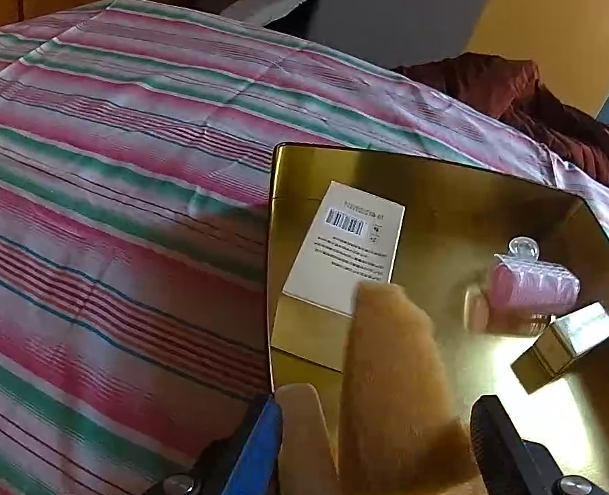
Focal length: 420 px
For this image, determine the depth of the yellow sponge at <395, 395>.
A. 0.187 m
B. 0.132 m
B
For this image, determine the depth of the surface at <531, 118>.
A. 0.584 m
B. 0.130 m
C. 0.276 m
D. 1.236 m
A
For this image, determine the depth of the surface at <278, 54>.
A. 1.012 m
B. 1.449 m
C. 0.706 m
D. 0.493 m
D
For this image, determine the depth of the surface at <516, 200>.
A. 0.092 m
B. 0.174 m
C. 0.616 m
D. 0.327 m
D
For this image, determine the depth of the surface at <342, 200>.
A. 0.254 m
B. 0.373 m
A
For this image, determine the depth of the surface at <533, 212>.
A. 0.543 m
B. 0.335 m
B
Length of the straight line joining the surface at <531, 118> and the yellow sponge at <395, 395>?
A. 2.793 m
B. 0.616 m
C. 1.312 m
B
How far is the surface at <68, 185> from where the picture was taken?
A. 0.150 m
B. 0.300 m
B
